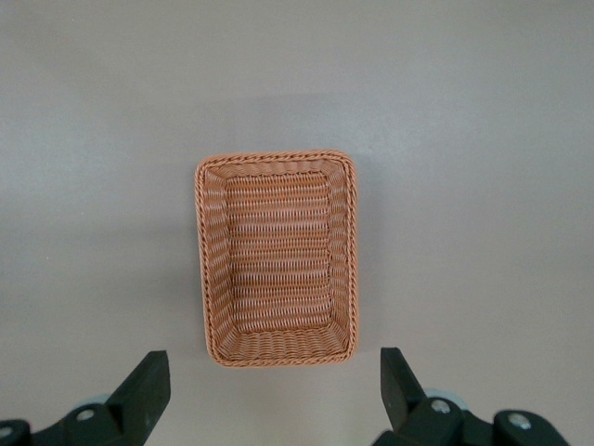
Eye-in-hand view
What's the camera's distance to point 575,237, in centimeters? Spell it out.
Sixty-one centimetres.
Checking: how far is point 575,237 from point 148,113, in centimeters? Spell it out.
Seventy-five centimetres.
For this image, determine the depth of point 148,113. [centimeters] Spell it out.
Fifty-nine centimetres.
